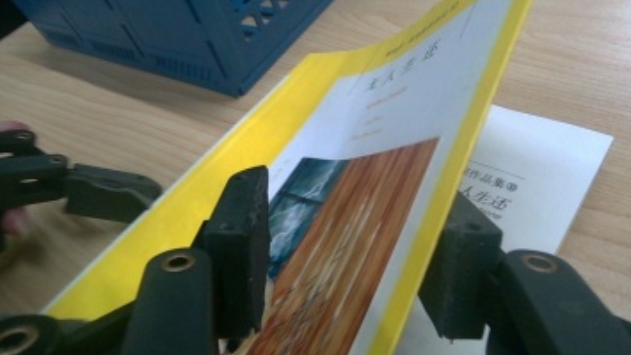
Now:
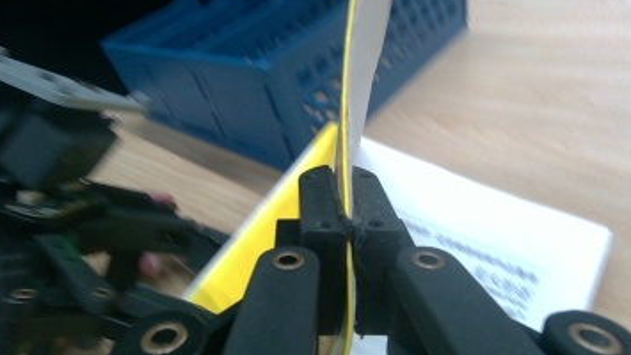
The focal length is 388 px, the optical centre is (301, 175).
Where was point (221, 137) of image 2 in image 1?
[139, 57]
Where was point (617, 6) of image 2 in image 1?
out of view
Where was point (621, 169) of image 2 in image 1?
[589, 53]
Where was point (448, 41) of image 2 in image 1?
out of view
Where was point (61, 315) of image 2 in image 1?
out of view
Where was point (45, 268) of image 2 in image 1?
out of view
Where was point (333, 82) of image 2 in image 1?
out of view
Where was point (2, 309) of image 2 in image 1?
out of view
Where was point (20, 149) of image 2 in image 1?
out of view
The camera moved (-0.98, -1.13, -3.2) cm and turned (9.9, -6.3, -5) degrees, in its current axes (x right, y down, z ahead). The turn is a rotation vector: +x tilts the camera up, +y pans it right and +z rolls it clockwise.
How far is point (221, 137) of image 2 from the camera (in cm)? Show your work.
Same point in image 1: (139, 57)
Lens distortion: small
With the camera's turn undone = (139, 57) rotated by (-9.9, 6.3, 5) degrees = (199, 119)
Disparity in x = 199 - 221 = -22 px
Pixels from centre = 199 - 301 = -102 px
Depth = (focal length · move right - pixels from centre · move ahead) / disparity = (388 · (-0.98) - (-102) · (-3.2)) / (-22) = (-380.24 - 326.4) / (-22) = -706.64 / (-22) = 32.1 cm
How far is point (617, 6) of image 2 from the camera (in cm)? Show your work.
Same point in image 1: out of view, so can't triangulate
Depth ≈ 34.1 cm
